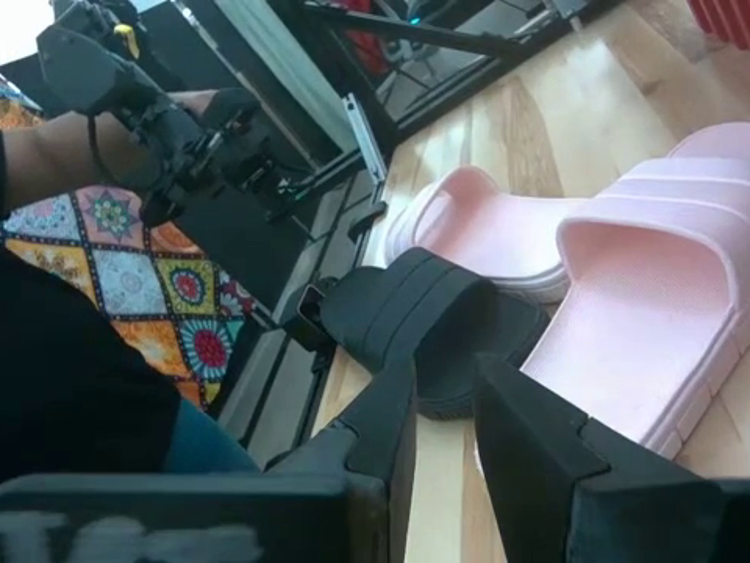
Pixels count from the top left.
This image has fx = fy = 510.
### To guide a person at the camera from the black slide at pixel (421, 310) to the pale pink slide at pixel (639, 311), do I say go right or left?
right

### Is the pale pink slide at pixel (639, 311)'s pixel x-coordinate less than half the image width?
no

